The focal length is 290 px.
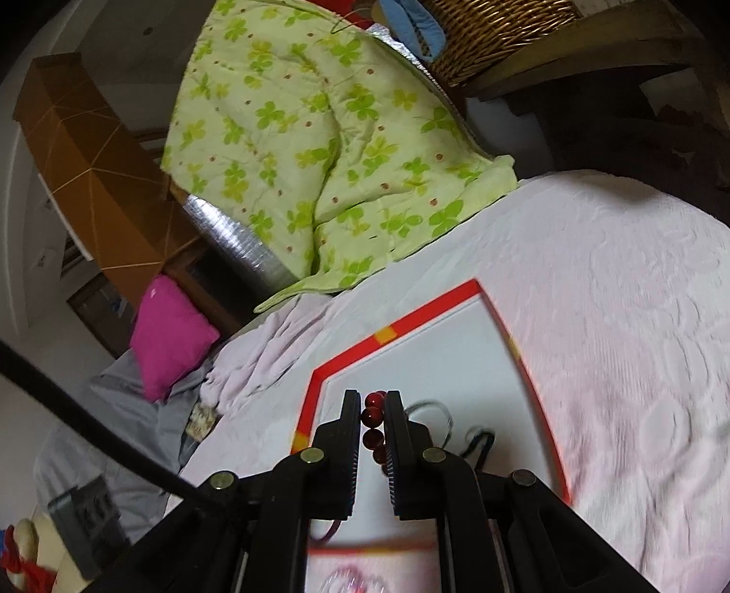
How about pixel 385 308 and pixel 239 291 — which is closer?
pixel 385 308

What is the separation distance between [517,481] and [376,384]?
0.935 feet

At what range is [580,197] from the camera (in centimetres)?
34.9

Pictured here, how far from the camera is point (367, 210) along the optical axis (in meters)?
0.784

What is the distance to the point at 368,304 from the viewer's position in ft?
1.831

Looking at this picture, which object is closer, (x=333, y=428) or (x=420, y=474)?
(x=420, y=474)

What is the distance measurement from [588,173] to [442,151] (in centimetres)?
41.2

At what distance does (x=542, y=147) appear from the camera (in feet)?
2.480

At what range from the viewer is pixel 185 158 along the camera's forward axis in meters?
0.857

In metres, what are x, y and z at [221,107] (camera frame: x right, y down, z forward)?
(-0.495, -0.669, 0.771)

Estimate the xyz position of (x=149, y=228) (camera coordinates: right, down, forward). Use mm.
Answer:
(-828, -283, 882)

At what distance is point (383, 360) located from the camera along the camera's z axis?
1.206ft

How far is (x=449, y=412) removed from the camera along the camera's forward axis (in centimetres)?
24.1

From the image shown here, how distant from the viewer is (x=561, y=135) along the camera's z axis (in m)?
0.679

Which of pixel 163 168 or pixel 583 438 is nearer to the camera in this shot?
pixel 583 438

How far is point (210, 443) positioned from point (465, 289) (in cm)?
66.6

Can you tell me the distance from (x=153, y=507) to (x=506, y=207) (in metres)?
1.135
